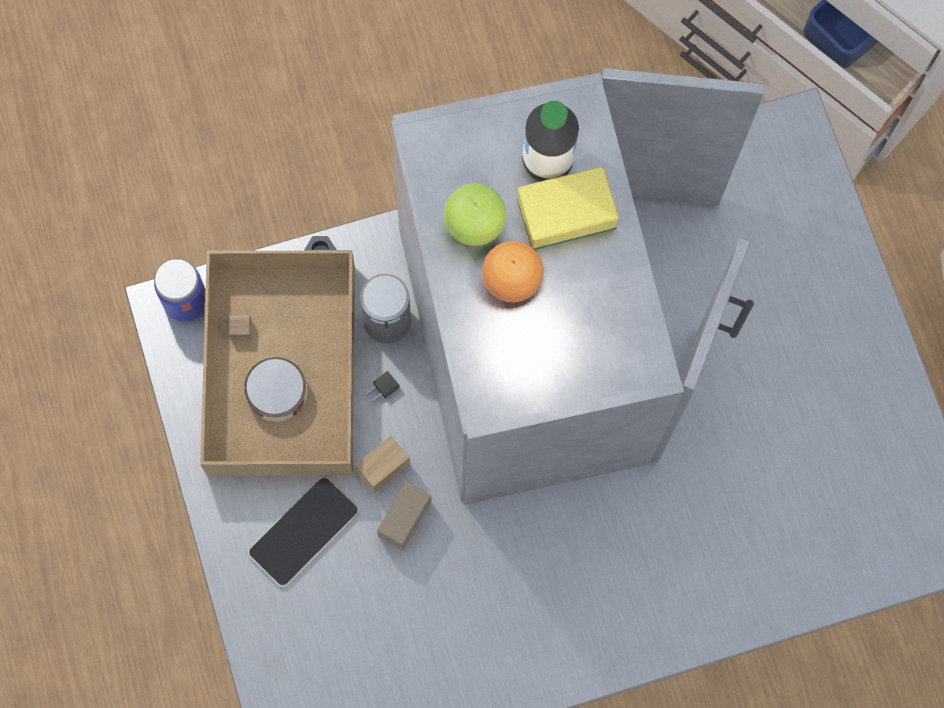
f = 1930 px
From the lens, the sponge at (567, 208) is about 2.3 meters away.
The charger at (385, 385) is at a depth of 2.7 meters.
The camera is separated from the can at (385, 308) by 2.6 meters.
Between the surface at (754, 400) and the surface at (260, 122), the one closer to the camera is the surface at (754, 400).
